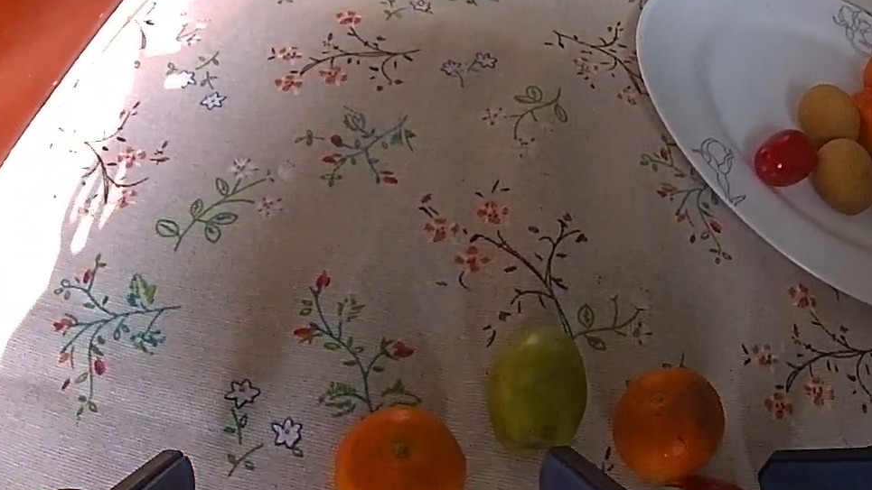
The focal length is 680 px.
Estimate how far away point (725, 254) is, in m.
0.214
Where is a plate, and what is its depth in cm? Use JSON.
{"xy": [732, 47], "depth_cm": 26.3}
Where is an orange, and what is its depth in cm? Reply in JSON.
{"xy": [401, 462], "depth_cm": 15.7}
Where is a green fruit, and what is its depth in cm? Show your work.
Pixel: (537, 389)
Endpoints: (536, 327), (536, 454)
Size in pixels = 454 − 327 = 127 px
Real size ≈ 3.4 cm
Depth = focal length × real size ÷ size in pixels = 680 × 3.4 ÷ 127 = 18.2 cm
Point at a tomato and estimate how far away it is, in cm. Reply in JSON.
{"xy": [787, 156], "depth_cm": 21.1}
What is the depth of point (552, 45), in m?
0.267
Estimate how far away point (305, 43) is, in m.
0.273
